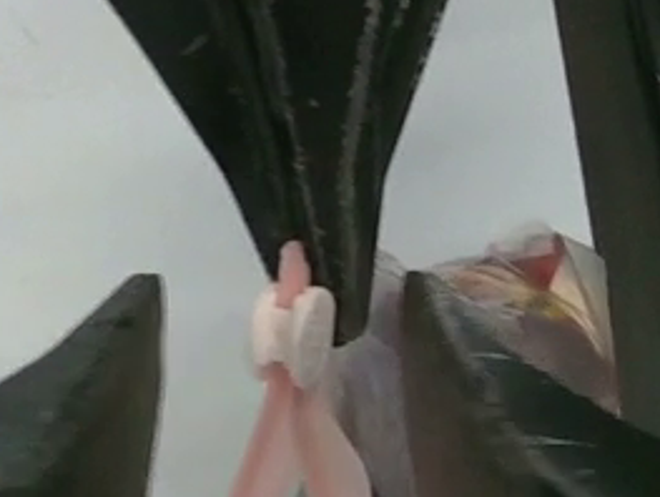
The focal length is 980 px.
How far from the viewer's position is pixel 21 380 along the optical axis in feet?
0.333

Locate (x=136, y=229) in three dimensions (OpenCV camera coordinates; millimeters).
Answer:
(-104, -12, 523)

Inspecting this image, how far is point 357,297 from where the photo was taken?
0.158 m

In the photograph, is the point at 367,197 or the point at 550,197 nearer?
the point at 367,197

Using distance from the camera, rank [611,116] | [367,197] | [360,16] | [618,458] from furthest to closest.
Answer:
[611,116], [367,197], [360,16], [618,458]

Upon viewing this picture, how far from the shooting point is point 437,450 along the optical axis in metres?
0.117

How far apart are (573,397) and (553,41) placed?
0.417 m

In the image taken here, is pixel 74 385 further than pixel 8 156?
No

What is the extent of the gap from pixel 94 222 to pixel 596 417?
46.5 centimetres

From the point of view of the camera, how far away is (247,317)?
0.496 meters

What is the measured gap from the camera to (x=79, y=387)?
0.326 feet

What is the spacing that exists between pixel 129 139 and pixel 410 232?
0.546ft

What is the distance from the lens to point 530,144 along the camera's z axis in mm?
481

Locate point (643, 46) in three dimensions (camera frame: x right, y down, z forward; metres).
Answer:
(0.152, -0.100, 0.475)

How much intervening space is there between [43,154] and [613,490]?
0.513 meters

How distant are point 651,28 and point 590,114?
0.050 m

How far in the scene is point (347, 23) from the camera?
11.7 centimetres

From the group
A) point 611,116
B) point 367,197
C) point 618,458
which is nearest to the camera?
point 618,458

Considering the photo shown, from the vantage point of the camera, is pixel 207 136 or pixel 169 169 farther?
pixel 169 169

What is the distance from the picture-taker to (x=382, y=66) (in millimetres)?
134

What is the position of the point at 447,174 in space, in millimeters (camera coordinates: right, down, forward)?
(58, -39, 488)

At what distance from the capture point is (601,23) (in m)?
0.483

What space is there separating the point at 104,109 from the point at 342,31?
0.447 meters
